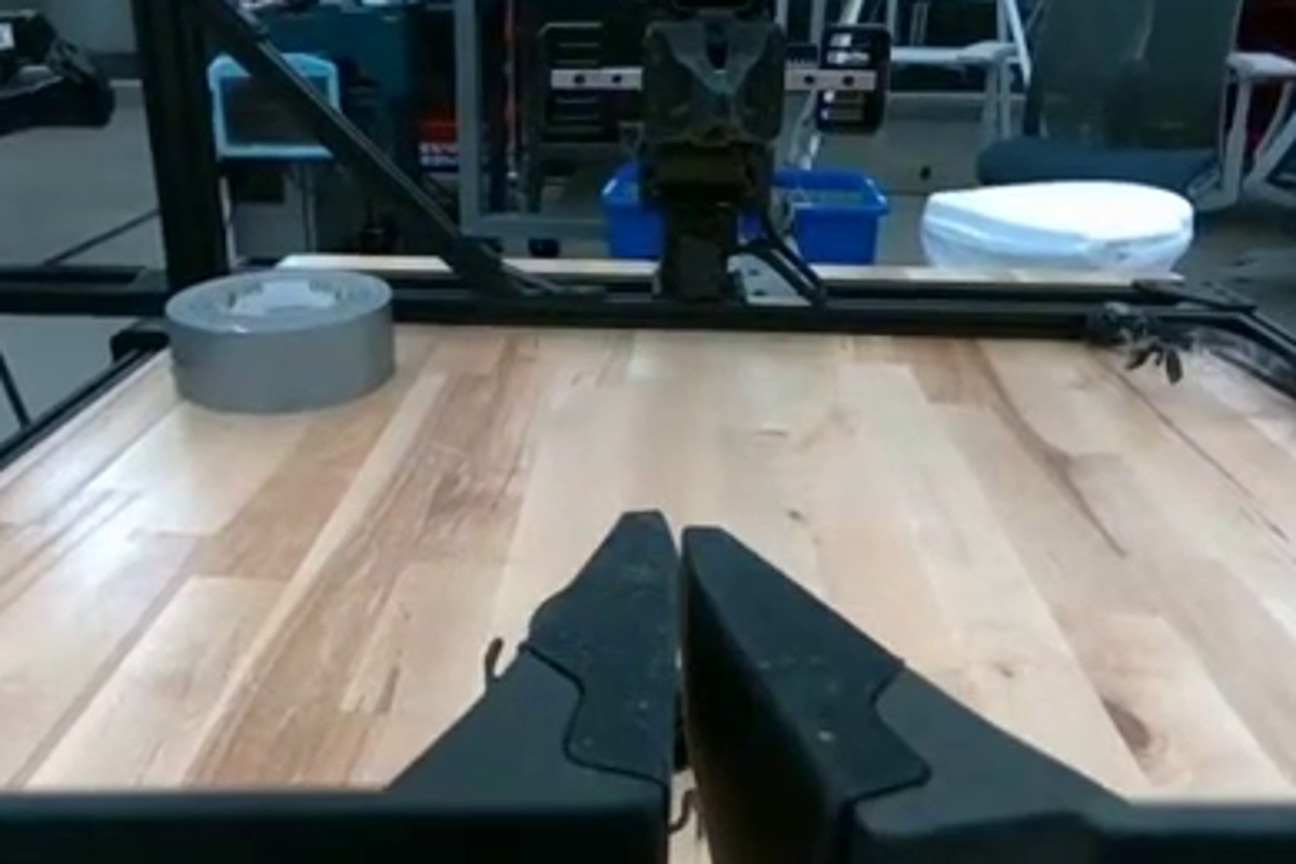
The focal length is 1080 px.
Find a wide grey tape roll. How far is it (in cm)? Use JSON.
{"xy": [280, 330], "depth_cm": 60.7}
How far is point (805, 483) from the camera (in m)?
0.53
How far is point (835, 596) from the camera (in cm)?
43.7
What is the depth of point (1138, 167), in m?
2.67
